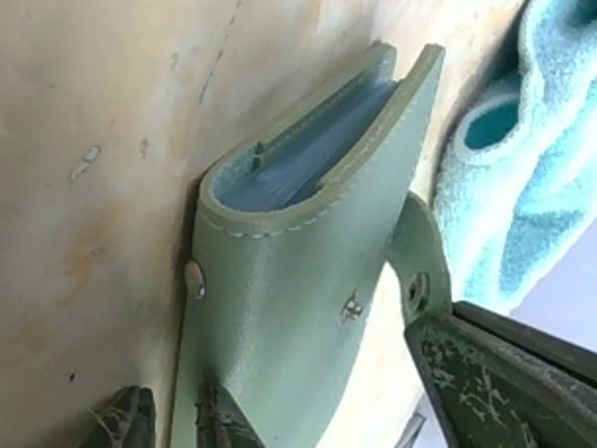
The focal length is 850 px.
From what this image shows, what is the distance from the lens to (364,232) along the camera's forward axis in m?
0.170

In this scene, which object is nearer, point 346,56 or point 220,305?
point 220,305

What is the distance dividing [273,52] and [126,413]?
2.44 inches

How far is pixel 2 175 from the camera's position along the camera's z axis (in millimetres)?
88

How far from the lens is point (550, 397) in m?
0.164

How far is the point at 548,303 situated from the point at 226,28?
1.947 ft

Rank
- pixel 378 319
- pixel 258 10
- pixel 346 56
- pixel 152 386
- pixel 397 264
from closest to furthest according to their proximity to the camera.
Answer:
1. pixel 258 10
2. pixel 152 386
3. pixel 346 56
4. pixel 397 264
5. pixel 378 319

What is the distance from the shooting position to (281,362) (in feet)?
0.541

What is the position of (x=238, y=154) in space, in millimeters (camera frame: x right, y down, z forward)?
(-10, -11, 139)

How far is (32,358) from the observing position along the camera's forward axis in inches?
4.26

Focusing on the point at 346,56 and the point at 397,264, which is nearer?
the point at 346,56

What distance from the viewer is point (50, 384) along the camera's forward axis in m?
0.116

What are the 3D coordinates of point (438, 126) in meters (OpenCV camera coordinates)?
(0.043, -0.030, 0.282)

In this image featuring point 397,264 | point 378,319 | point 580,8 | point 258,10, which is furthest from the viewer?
point 580,8

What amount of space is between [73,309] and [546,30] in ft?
0.852

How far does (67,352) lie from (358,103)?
8.1 centimetres

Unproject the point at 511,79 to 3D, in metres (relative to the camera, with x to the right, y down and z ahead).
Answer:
(0.073, -0.050, 0.320)

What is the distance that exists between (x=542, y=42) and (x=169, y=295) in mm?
224

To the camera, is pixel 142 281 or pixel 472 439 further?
pixel 472 439

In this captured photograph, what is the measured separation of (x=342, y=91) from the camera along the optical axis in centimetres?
16.6

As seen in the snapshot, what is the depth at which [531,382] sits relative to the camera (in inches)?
6.64

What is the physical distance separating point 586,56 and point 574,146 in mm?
65

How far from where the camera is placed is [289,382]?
17.5cm
